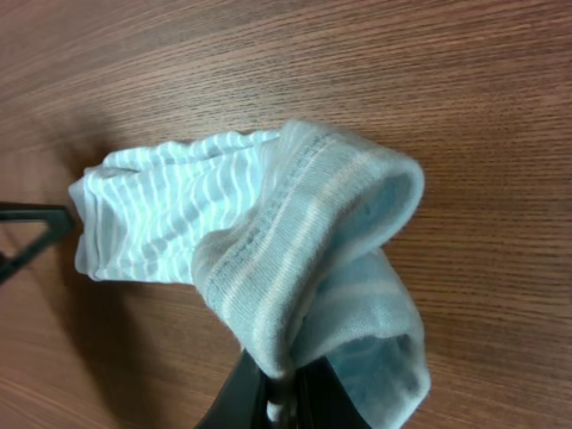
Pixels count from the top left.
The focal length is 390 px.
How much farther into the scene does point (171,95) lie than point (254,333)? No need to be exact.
approx. 17 cm
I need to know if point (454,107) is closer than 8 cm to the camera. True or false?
false
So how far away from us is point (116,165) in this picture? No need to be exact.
approx. 27 cm
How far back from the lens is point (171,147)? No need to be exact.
approx. 24 cm
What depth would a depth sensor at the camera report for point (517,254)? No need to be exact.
approx. 16 cm
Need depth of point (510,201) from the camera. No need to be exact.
approx. 16 cm
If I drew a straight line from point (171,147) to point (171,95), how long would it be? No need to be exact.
approx. 3 cm
